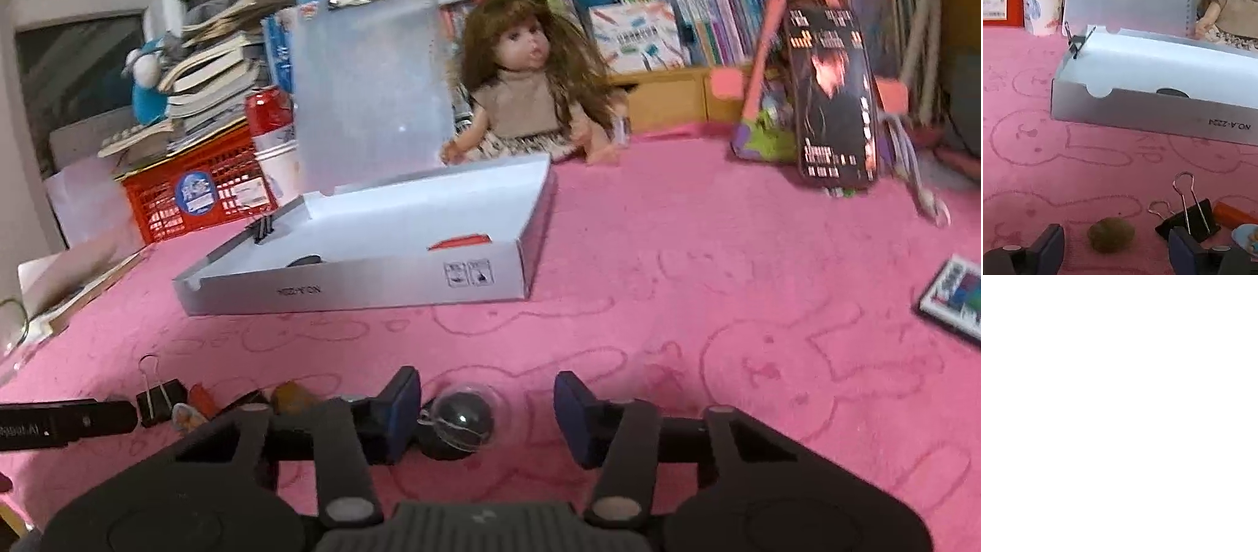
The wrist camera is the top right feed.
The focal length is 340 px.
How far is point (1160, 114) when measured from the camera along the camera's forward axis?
27.3cm

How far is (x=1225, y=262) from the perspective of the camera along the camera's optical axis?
8.8 cm

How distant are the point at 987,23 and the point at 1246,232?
0.552 meters

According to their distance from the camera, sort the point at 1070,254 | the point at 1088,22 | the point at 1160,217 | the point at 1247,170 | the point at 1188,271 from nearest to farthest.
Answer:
the point at 1188,271
the point at 1070,254
the point at 1160,217
the point at 1247,170
the point at 1088,22

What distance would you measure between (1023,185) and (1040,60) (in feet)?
0.789

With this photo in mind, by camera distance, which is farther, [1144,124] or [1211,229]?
[1144,124]

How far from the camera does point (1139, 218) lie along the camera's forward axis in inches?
7.67

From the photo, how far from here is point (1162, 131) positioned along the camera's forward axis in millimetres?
282

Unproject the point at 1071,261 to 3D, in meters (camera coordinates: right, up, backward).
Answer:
(-0.024, -0.062, -0.161)

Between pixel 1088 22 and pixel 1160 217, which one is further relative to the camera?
pixel 1088 22

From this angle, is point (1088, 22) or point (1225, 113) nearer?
point (1225, 113)

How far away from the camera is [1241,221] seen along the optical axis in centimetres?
18.8

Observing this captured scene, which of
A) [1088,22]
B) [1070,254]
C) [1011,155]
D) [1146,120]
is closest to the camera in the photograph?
[1070,254]

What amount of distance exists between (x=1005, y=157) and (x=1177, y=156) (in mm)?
127

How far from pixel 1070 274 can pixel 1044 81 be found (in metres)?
0.239

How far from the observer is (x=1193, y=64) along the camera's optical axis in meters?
0.458

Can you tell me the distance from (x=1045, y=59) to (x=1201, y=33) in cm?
27.5

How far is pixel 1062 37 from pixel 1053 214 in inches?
15.03

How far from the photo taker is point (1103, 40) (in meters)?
0.465

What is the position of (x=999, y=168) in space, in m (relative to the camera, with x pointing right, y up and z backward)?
(-0.080, -0.020, -0.216)

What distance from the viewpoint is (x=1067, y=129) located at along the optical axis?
27.0cm

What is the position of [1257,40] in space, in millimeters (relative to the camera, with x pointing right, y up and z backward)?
(244, 176, -558)

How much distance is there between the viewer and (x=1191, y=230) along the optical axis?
0.178 metres
